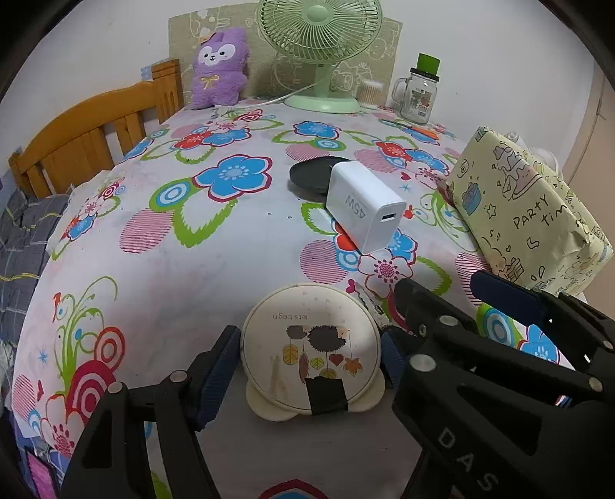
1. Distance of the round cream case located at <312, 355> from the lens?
The round cream case located at <312, 355> is at a depth of 4.4 in.
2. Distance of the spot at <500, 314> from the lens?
The spot at <500, 314> is at a depth of 5.7 in.
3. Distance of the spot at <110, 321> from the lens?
The spot at <110, 321> is at a depth of 4.6 in.
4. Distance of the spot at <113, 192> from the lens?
The spot at <113, 192> is at a depth of 7.9 in.
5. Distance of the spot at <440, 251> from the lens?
The spot at <440, 251> is at a depth of 7.0 in.
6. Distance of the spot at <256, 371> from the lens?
The spot at <256, 371> is at a depth of 4.1 in.
